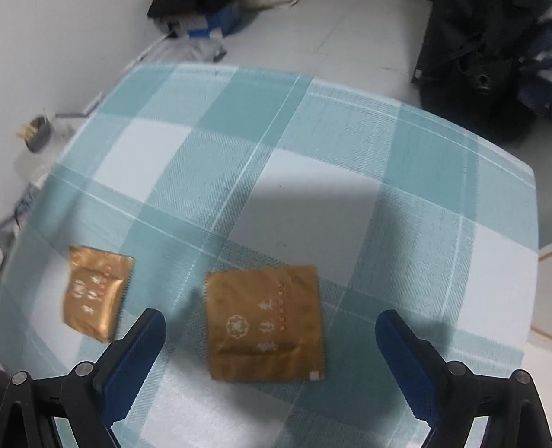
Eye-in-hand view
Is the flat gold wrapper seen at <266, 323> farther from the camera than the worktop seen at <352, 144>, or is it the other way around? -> the worktop
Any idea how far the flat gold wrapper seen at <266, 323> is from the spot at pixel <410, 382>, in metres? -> Best guess: 0.078 m.
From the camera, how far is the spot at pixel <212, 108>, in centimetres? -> About 19.6 cm.
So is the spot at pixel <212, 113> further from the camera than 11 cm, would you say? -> yes
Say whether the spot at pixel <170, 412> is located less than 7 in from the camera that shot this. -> yes
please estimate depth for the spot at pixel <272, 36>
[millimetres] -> I'd estimate 959 mm.
